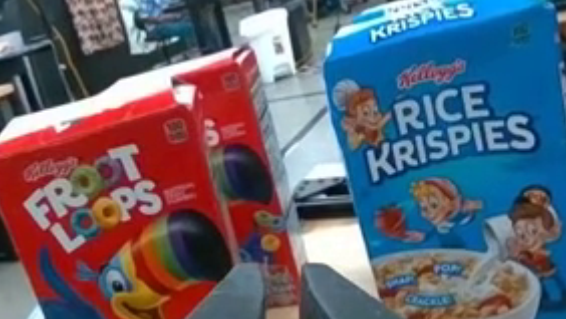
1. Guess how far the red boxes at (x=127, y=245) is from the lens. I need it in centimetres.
21.9 centimetres
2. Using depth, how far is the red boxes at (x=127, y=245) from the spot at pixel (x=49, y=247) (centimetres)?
2.7 centimetres
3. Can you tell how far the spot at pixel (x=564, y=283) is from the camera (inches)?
9.1 inches
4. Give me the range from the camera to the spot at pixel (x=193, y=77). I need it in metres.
0.280 metres
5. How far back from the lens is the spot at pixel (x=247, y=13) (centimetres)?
487.2 centimetres
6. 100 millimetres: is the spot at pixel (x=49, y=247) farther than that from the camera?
yes
